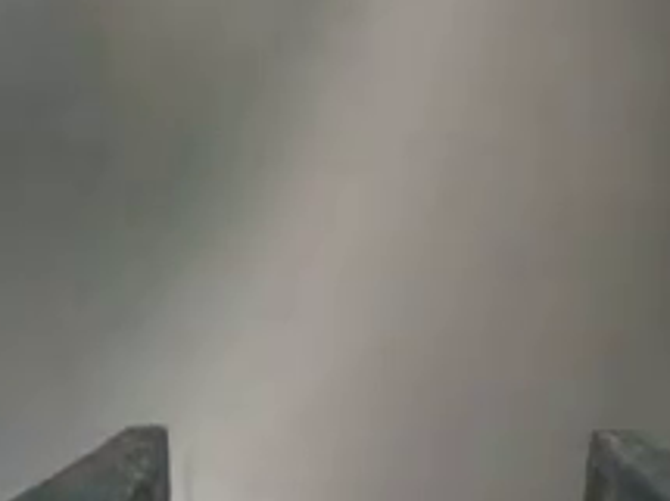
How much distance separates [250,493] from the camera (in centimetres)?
34.4

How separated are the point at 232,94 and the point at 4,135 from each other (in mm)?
104

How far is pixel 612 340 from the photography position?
14.99 inches

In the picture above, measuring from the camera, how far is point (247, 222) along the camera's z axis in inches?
16.42

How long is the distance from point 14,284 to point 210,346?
0.087 m

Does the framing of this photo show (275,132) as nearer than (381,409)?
No

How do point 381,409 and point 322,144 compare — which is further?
point 322,144

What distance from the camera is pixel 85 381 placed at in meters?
0.372

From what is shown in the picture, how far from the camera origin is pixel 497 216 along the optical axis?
0.417 m

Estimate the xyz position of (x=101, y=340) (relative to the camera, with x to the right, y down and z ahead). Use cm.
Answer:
(-9.0, 3.5, 38.2)

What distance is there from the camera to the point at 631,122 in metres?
0.447

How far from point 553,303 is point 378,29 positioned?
172 millimetres

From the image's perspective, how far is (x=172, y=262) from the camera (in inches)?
15.94

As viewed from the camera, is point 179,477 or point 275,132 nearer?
point 179,477

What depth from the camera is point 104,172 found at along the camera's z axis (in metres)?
0.435

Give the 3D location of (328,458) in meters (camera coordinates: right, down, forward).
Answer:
(-0.003, 0.074, 0.352)

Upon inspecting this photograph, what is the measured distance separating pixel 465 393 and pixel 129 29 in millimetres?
251

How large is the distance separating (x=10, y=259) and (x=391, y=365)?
0.161m

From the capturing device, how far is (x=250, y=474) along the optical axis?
348 millimetres

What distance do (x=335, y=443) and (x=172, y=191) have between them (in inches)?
5.37

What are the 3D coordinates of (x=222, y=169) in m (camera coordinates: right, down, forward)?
(-0.049, -0.034, 0.435)
